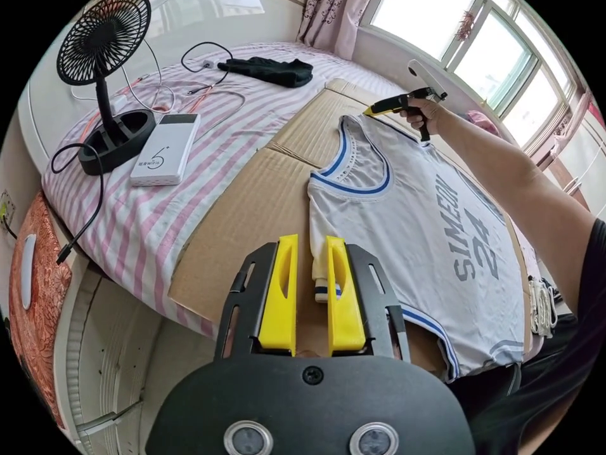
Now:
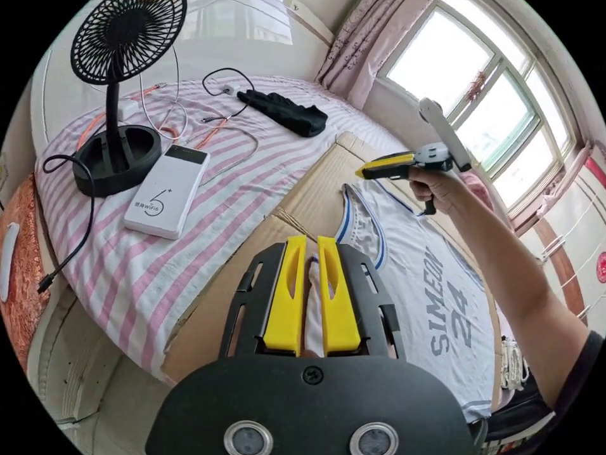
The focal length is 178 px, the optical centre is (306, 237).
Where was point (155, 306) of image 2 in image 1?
[162, 238]
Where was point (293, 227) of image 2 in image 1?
[285, 154]
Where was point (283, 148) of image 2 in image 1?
[270, 98]
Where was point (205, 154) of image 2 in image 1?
[195, 115]
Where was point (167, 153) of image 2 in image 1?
[161, 122]
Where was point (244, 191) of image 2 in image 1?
[237, 137]
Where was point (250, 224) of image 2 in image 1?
[244, 160]
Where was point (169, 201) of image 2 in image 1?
[168, 155]
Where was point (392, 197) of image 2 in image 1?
[392, 128]
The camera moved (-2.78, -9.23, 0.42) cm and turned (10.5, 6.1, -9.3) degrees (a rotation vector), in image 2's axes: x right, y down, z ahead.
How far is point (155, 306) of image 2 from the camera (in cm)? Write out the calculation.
Match in image 1: (162, 238)
Lens distortion: too large to triangulate
Estimated depth ≈ 18.5 cm
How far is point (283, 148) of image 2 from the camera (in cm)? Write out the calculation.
Match in image 1: (270, 98)
Lens distortion: too large to triangulate
Estimated depth ≈ 56.5 cm
